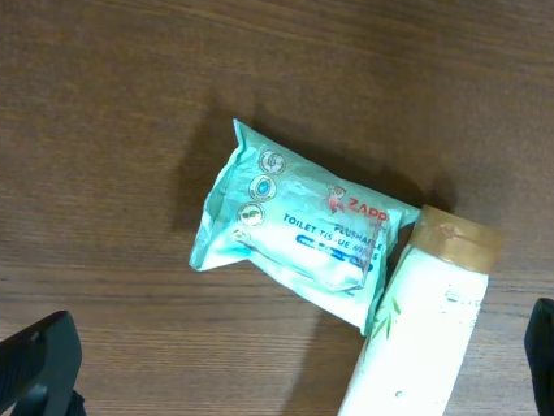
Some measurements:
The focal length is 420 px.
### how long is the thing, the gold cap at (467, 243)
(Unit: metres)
about 0.049 m

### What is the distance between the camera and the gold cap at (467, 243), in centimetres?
about 23.1 cm

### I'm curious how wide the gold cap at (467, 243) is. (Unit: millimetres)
about 25 mm

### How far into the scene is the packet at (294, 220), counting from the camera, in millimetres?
about 220 mm

